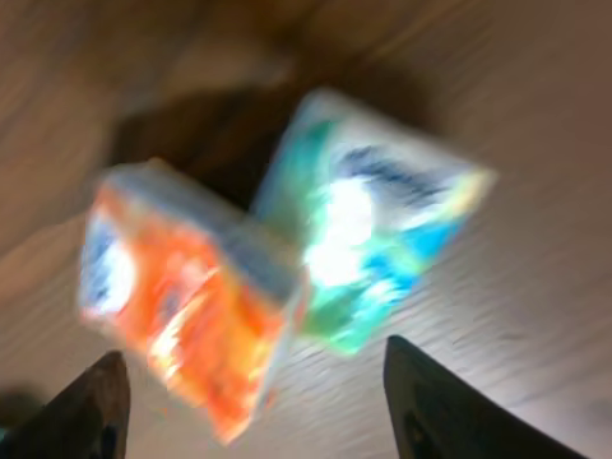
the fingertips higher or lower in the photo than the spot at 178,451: higher
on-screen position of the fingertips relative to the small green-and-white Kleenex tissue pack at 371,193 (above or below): below
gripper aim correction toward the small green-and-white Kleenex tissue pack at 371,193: right: 1.4 in / up: 1.3 in
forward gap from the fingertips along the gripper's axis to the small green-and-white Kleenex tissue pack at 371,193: 1.4 in
